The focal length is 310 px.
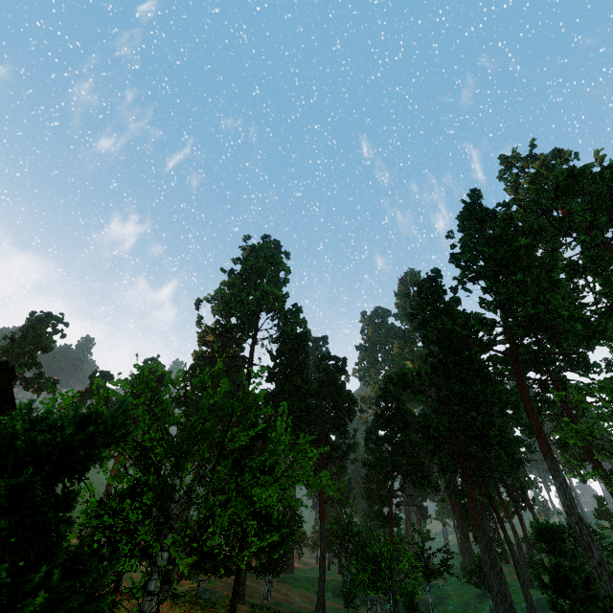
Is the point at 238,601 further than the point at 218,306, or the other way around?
the point at 218,306

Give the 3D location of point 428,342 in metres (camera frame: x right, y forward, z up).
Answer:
(14.12, 35.44, -4.15)

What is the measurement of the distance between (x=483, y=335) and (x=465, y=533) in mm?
40184

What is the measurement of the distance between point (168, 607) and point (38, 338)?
46.2m

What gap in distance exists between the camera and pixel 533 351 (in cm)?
3403

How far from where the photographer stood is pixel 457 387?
1167 inches

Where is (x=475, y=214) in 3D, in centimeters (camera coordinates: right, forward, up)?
(2236, 4053, 1222)

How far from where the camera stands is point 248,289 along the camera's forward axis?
52.8 meters

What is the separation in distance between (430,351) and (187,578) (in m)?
30.2

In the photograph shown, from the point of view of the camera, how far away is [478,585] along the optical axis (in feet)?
105

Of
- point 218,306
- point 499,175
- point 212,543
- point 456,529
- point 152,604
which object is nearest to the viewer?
point 212,543

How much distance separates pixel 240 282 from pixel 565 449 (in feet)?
151

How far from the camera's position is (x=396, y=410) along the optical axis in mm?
40188

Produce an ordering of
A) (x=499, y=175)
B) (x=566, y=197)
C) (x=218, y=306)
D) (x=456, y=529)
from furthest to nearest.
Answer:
(x=456, y=529), (x=499, y=175), (x=218, y=306), (x=566, y=197)

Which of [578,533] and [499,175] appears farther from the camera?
[499,175]

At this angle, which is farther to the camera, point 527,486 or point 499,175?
point 527,486

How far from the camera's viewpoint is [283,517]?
61.3 feet

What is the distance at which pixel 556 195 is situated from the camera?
3112cm

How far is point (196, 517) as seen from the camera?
30.3 feet

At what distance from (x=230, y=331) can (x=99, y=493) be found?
54.3 metres

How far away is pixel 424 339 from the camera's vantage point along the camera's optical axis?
36219mm

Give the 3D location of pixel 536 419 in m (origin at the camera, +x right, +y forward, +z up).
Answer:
(20.54, 27.33, -10.03)

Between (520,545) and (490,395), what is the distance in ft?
90.5
